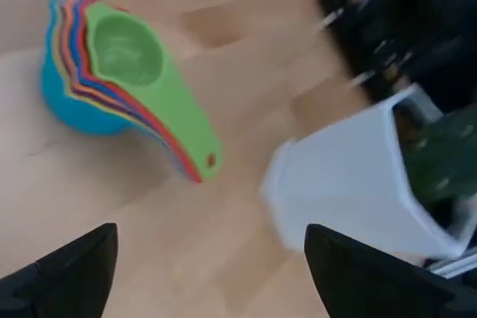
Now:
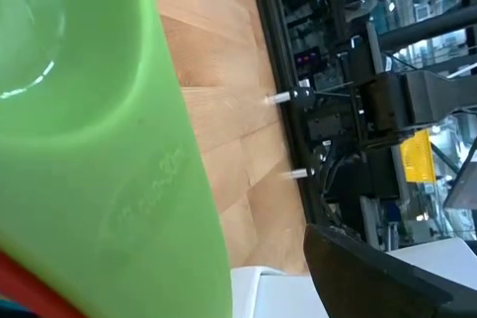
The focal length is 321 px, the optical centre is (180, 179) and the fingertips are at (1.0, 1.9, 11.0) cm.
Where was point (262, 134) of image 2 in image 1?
[308, 57]
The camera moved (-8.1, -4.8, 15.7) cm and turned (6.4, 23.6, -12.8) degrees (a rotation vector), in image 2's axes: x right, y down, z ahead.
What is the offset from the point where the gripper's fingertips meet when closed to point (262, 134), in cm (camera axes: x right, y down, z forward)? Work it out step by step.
Same point in image 1: (308, 57)
Lens distortion: small
Corrected for the turn = (308, 57) rotated by (-6.4, -23.6, 12.8) degrees = (186, 118)
Disparity in x = 186 − 262 = -76 px
Pixels from centre = 186 − 180 = 6 px
Depth = (focal length × move right − pixels from centre × move ahead) / disparity = (321 × (-8.1) − 6 × 15.7) / (-76) = (-2600.1 − 94.2) / (-76) = -2694.3 / (-76) = 35.5 cm
Right of the camera = (x − centre x) × depth / focal length = (262 − 180) × 35.5 / 321 = 9.1 cm
Down from the camera = (y − centre y) × depth / focal length = (134 − 179) × 35.5 / 321 = -5.0 cm
From the fingertips = (right, down, depth) − fingertips = (9.1, -5.0, 35.5) − (1.0, 1.9, 11.0) = (8.1, -6.9, 24.5) cm
Between the fingers? no
